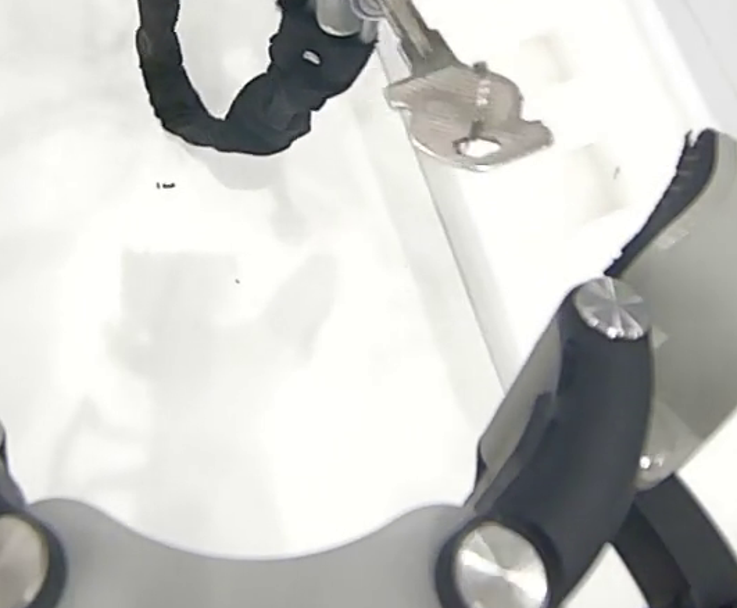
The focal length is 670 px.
<question>Would you say the silver metal key sits under 0.085 metres away from the camera? Format: JSON</question>
<answer>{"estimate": false}</answer>
<question>Which is the far one, the spot at pixel <300, 32> or the white table located at <242, 313>? Format: JSON</question>
<answer>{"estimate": "white table located at <242, 313>"}</answer>
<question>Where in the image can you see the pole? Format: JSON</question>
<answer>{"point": null}</answer>
